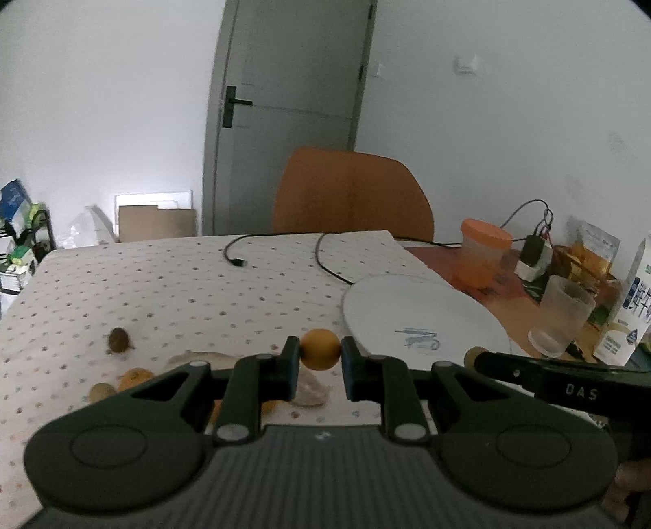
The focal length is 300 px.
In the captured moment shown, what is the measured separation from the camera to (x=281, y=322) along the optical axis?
1.100 feet

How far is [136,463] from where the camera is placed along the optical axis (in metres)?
0.04

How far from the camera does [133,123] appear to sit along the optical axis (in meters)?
1.21

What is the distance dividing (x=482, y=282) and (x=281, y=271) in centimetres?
35.4

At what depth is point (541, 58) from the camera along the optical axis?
0.58 meters

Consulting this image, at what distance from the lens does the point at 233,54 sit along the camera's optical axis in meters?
1.22

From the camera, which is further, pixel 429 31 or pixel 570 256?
pixel 429 31

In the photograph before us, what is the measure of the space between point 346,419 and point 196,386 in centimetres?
18.4

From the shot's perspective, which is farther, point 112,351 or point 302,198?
point 302,198

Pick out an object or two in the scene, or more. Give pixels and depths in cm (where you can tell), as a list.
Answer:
- frosted glass (564, 322)
- white plate (440, 322): 36.8 cm
- orange-lidded jar (484, 254): 46.8 cm
- small orange fruit (320, 355): 13.8 cm
- small greenish fruit (102, 392)
- black cable (318, 261)

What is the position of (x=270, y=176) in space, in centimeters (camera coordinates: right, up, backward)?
(-29.9, 53.6, -162.5)

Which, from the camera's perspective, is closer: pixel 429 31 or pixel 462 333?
pixel 462 333

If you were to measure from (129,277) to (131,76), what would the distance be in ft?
4.71

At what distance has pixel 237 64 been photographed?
125.4 cm

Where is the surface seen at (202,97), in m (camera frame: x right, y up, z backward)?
(-0.629, 0.908, -1.295)

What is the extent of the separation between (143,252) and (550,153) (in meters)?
1.04

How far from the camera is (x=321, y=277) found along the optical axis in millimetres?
442

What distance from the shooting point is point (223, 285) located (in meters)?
0.38
